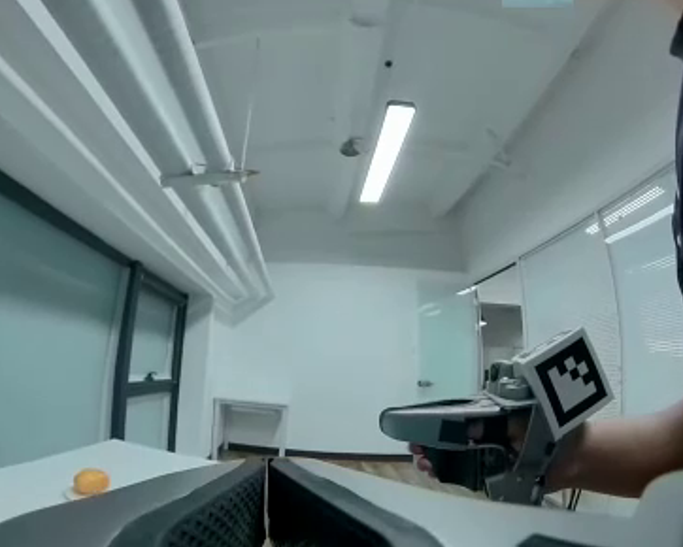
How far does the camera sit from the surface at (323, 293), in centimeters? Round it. 378 centimeters
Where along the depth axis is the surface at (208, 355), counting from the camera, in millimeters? 2426 millimeters
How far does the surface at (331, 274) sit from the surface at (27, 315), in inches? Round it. 132 inches
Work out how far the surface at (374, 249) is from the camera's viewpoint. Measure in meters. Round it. 4.10 meters
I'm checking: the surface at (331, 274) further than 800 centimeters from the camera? No
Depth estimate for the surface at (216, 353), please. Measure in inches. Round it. 107 inches
